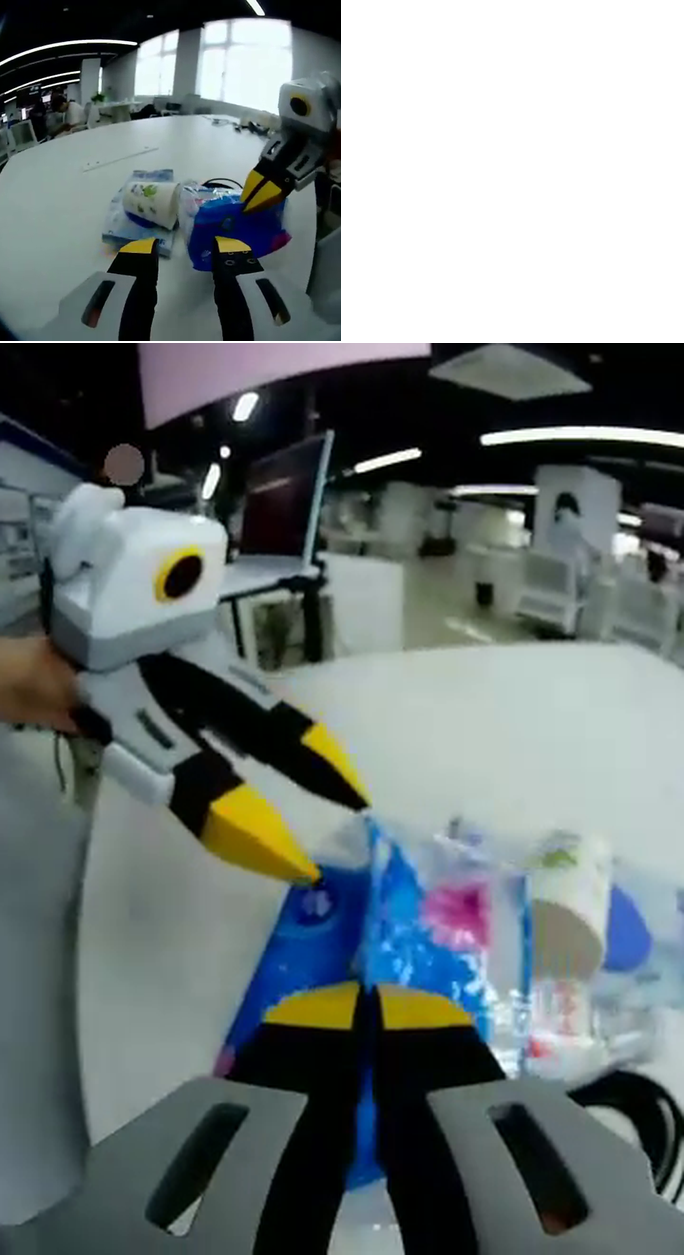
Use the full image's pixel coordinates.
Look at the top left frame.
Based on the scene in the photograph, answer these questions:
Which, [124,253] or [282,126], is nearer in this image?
[124,253]

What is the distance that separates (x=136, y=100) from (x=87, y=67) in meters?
2.655

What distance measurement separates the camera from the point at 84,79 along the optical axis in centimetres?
407.1

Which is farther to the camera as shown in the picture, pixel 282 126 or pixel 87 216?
pixel 87 216

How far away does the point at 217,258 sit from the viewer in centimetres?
7.9

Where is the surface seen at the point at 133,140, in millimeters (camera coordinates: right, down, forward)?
(-168, -135, 655)

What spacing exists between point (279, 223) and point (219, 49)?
9.901 ft

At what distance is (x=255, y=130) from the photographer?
3.316ft

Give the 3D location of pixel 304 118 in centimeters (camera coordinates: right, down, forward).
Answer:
(14.4, -5.9, 10.8)

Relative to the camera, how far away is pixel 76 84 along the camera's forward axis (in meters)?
4.127

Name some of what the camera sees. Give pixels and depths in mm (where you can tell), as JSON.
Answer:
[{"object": "flat tissue pack", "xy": [124, 226], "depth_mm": 228}, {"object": "white table", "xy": [45, 184]}, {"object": "blue plastic bag", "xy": [240, 226], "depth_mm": 141}, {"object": "paper cup", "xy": [151, 201], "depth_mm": 212}, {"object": "thin white strip", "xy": [119, 158], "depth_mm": 477}, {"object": "cable", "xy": [222, 183]}]

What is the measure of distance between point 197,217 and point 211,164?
0.357 m

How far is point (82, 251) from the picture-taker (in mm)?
183

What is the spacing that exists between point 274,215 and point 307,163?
0.243 feet

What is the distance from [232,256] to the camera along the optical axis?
0.076 metres

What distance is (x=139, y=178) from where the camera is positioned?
352 mm

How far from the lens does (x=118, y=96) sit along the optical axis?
4.850 metres

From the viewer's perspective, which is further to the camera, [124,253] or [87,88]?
[87,88]
